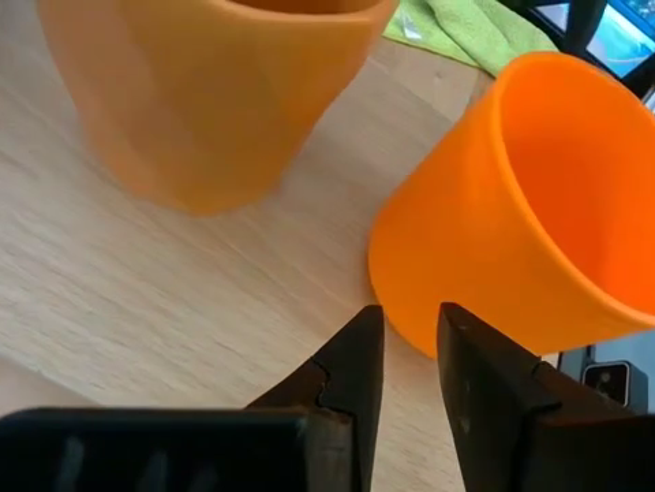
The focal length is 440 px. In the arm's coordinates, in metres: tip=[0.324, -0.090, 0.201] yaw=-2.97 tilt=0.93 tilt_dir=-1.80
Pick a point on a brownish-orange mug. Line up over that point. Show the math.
Brownish-orange mug: at (590, 175)
Spot straight below the gripper: (318, 377)
Gap right in the image ≈ 0.079 m
Gap up in the image ≈ 0.070 m
Image right, in the arm's axes = (cos(yaw), sin(yaw)) = (cos(-2.97), sin(-2.97)) = (-0.985, -0.171)
Image up, in the arm's axes = (-sin(yaw), cos(yaw)) = (0.171, -0.985)
Move = gap right × image right + gap up × image up = 0.079 × (-0.985, -0.171) + 0.070 × (0.171, -0.985) = (-0.066, -0.082) m
Target = tip + move = (0.324, -0.090) + (-0.066, -0.082) = (0.258, -0.172) m
Length of the move = √((-0.066)² + (-0.082)²) = 0.105 m
Lined up before the move (within 0.02 m)? 0.105 ≥ 0.02, so no
